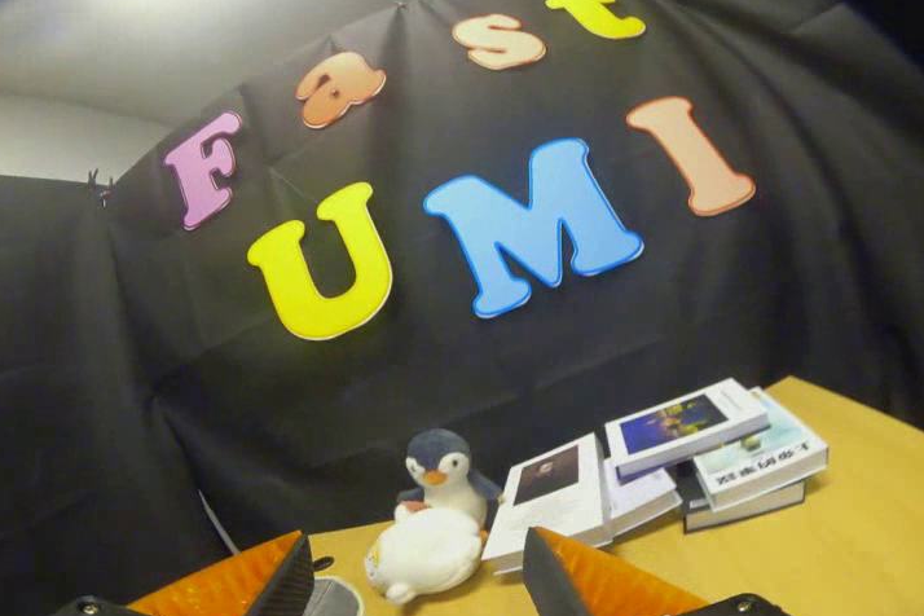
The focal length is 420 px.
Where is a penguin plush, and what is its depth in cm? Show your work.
Location: (456, 488)
Edges: (409, 471), (496, 485)
Apparent size = sqrt((496 - 409)**2 + (485 - 471)**2) = 88 px
Actual size ~ 14.0 cm
Depth = focal length * actual size / apparent size = 420 * 14.0 / 88 = 66.8 cm
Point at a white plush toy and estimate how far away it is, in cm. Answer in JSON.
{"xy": [422, 559], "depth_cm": 51.9}
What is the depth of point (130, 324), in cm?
106.3
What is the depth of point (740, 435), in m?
0.457
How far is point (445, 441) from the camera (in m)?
0.649
